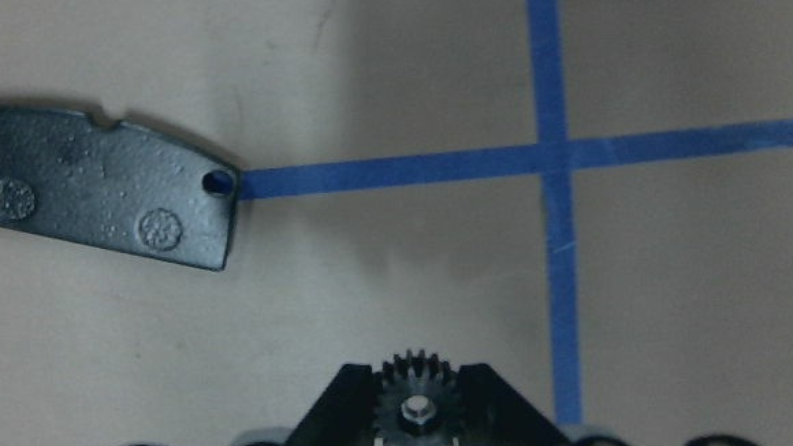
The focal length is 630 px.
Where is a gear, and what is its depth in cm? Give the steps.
Position in the image: (417, 415)
Edge pixels: (378, 404), (460, 404)
Apparent size = 460 - 378 = 82 px
Physical size ≈ 1.8 cm
Distance = focal length * physical size / apparent size = 630 * 1.8 / 82 = 13.8 cm
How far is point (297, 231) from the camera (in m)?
0.212
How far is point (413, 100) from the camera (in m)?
0.204
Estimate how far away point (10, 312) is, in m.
0.215
